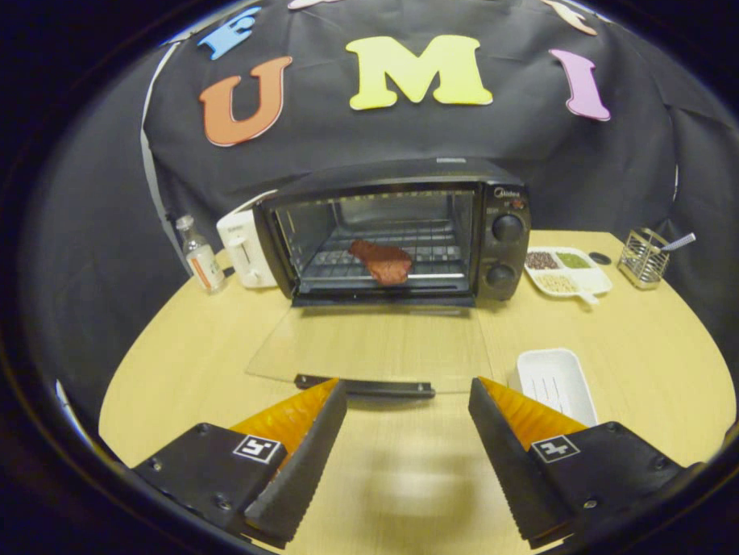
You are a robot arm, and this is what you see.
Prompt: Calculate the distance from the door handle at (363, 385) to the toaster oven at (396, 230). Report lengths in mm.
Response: 364

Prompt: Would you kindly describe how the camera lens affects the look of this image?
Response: Strong fisheye distortion with dark corners.

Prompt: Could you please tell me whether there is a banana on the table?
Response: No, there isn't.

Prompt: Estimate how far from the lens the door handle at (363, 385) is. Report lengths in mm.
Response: 225

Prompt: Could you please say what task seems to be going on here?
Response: The gripper seems to be about to take the brown, meat-like item out of the oven.

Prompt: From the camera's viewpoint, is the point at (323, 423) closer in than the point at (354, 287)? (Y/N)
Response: Y

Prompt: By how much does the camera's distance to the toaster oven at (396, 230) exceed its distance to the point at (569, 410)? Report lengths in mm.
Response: 346

